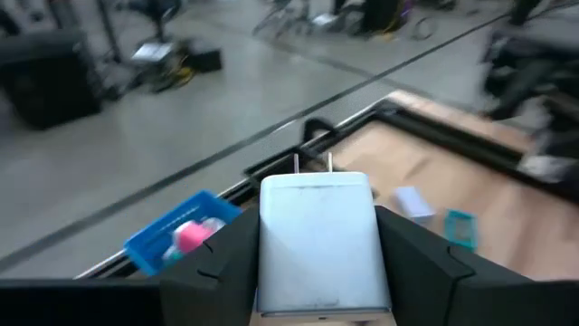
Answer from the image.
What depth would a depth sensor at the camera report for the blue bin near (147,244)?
32.5cm.
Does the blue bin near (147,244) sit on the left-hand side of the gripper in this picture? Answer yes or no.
Yes.
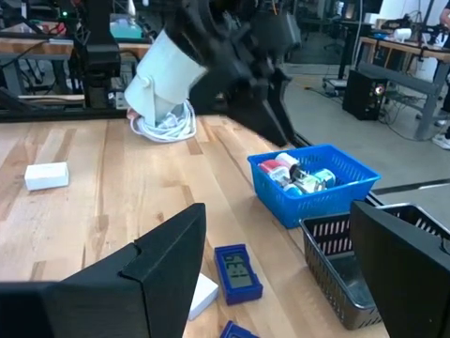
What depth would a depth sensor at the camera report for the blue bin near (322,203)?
37.9cm.
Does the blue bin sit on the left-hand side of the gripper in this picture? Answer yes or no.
No.
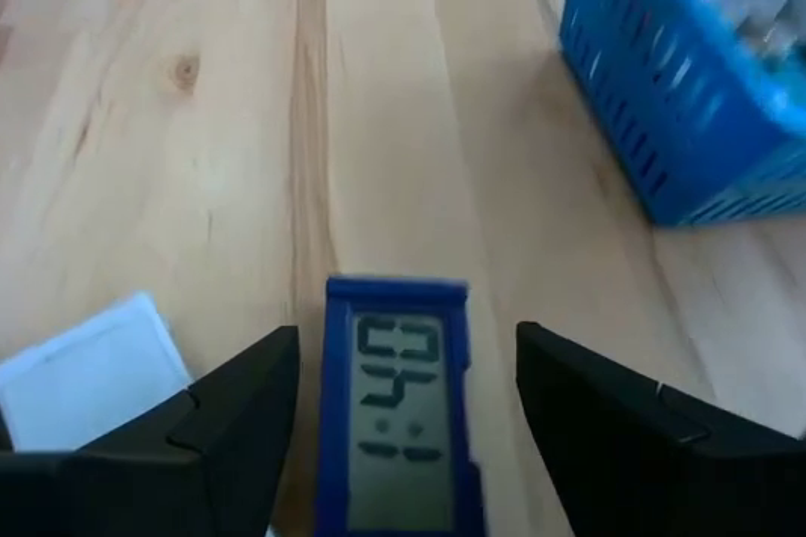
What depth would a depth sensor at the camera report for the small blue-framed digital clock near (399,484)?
10.0cm.
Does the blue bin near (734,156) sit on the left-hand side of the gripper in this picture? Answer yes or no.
No.
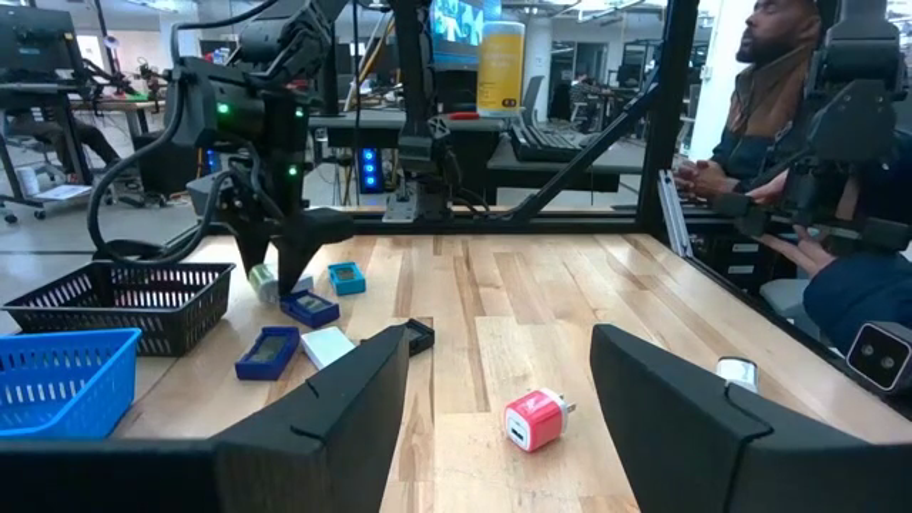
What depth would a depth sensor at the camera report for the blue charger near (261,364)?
38.4cm.
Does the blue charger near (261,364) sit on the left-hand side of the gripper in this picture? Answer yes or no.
Yes.
